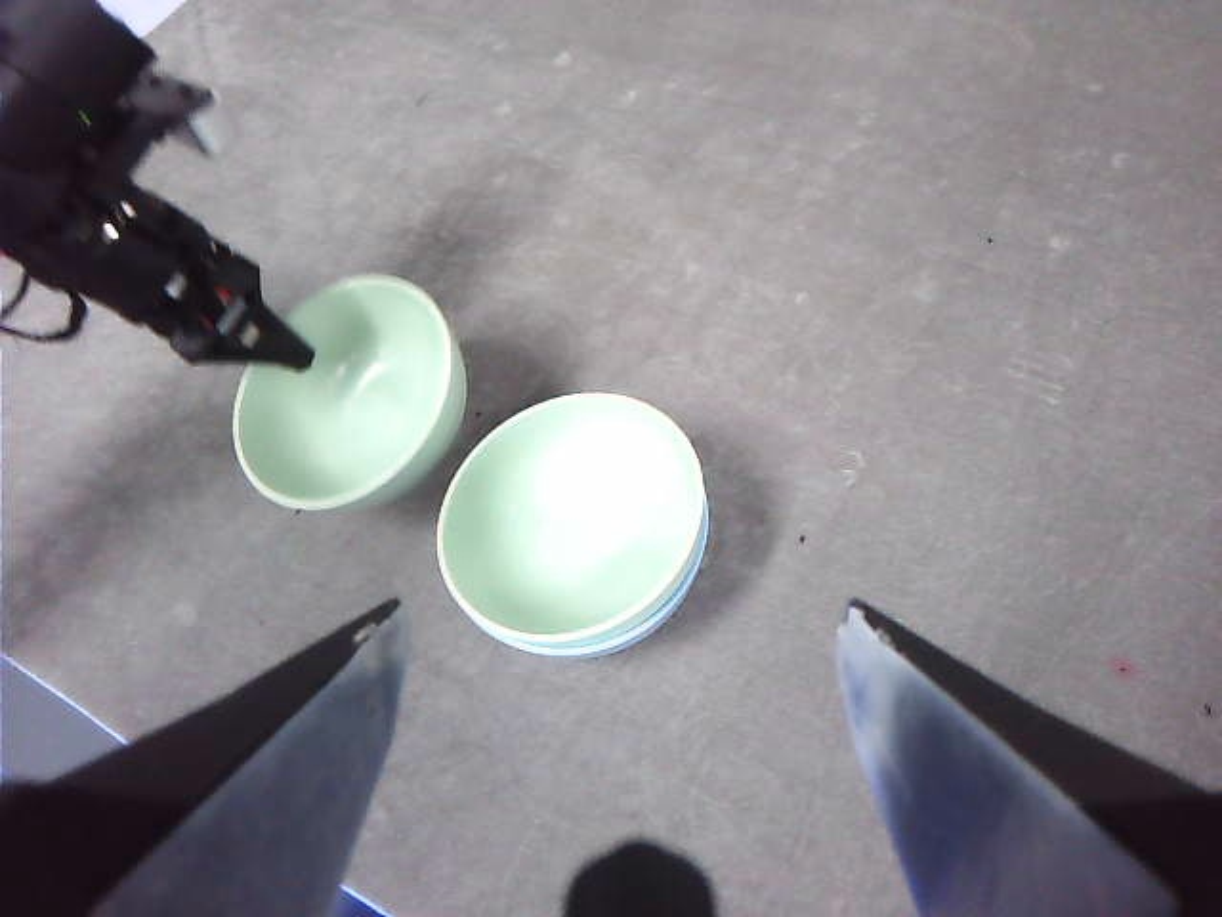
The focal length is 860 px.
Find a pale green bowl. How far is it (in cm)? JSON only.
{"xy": [350, 430], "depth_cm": 52.9}
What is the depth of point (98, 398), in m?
0.597
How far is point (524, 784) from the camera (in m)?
0.422
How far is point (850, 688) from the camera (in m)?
0.126
